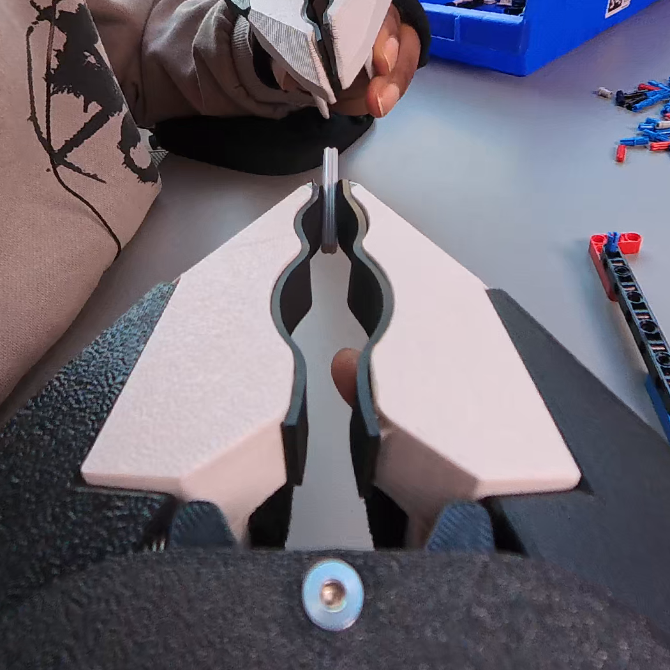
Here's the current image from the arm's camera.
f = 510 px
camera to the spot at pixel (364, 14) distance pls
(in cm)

Around 16.4 cm.

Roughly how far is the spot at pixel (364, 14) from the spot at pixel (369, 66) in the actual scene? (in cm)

Around 3.1 cm.

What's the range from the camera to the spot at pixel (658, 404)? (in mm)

Around 196 mm.

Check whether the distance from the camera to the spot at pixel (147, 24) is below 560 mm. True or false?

True.

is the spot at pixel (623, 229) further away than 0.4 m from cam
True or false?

False.

